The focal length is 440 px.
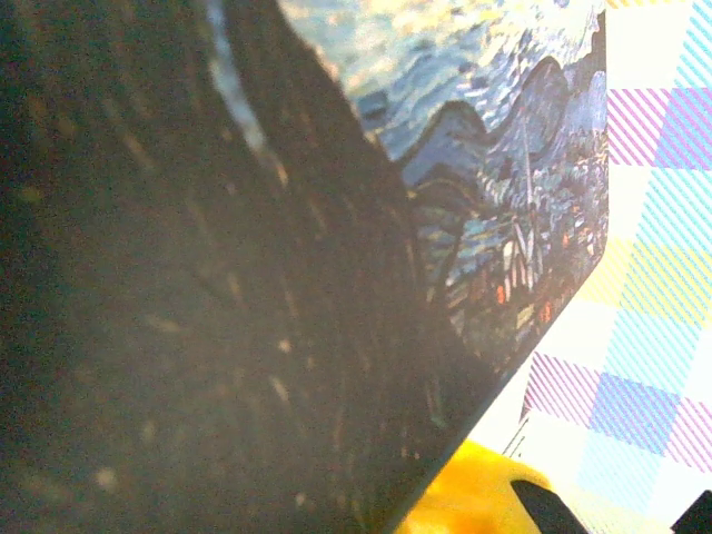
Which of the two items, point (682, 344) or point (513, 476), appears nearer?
point (513, 476)

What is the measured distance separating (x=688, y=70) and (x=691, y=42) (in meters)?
0.028

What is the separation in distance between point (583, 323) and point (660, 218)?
0.519ft

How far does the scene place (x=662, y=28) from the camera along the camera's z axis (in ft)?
1.602

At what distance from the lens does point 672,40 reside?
48.4cm

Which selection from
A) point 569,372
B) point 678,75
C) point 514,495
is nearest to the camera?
point 514,495

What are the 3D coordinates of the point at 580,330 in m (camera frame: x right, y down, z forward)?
(0.310, 0.084, 0.583)

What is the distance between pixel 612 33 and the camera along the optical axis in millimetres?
516

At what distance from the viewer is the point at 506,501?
2.27 inches

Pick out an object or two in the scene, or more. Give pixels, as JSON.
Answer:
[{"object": "box", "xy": [478, 167]}]

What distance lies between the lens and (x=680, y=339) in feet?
1.702

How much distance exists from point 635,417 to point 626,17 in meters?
0.491

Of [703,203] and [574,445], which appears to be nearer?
[703,203]

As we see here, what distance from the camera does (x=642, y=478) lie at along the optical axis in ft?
1.847

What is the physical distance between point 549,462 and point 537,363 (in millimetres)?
150

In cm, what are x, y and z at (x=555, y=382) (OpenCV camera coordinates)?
(29.0, 16.0, 61.1)

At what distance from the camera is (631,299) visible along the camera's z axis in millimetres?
543

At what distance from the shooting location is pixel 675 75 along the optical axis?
487mm
